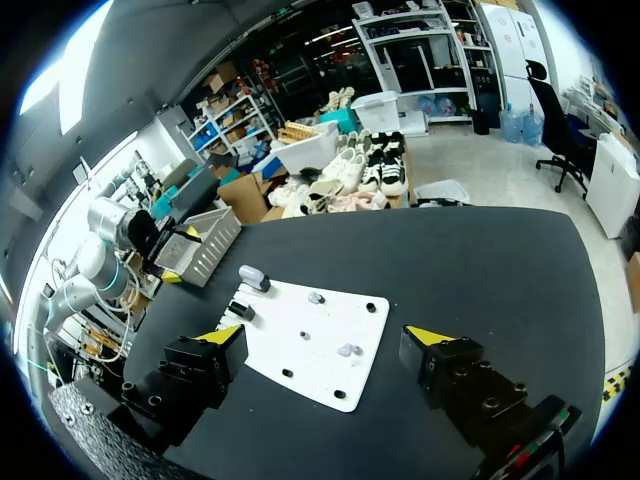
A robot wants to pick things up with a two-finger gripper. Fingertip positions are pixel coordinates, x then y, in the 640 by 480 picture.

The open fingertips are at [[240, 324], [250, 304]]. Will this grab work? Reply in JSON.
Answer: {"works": true}

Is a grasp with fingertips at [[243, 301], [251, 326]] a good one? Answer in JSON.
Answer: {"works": true}

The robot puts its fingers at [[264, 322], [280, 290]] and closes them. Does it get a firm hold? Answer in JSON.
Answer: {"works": false, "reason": "misses"}

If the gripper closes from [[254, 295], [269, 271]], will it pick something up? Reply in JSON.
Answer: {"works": true}

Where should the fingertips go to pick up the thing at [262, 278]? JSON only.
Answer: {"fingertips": [[249, 292], [263, 270]]}

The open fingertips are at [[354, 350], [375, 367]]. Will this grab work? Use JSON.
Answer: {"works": false, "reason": "finger_hits_object"}

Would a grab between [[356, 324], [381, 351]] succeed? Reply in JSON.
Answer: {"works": false, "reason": "misses"}

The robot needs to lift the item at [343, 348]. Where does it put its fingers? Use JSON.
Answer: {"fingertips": [[341, 342], [360, 361]]}

